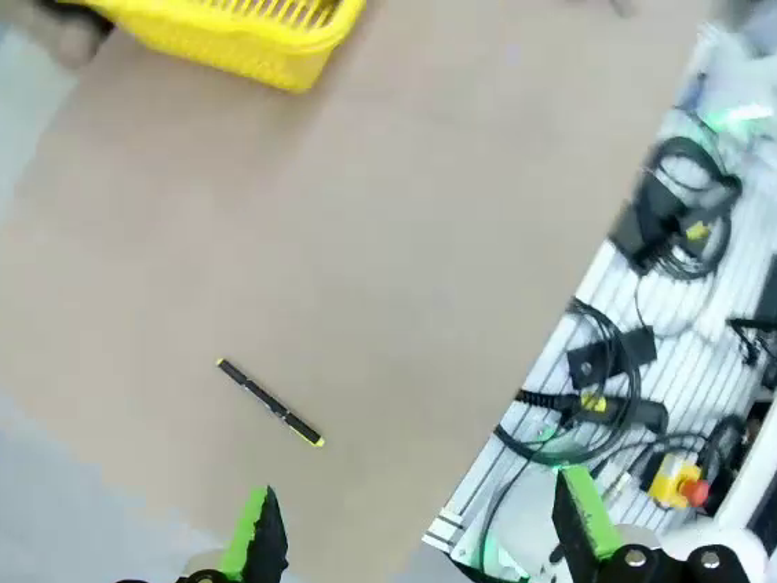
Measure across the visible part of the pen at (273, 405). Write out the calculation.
Real size ≈ 13.4 cm
Endpoints: (218, 360), (321, 444)
Size in pixels = √((321 − 218)² + (444 − 360)²) = 133 px
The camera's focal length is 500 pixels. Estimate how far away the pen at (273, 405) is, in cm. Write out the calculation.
Depth = focal length × real size / size in pixels = 500 × 13.4 / 133 = 50.4 cm
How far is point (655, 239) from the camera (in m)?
0.662
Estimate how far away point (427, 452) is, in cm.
51.8
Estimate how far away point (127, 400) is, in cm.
47.2
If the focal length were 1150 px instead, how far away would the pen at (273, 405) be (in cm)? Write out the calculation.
Depth = focal length × real size / size in pixels = 1150 × 13.4 / 133 = 115.9 cm
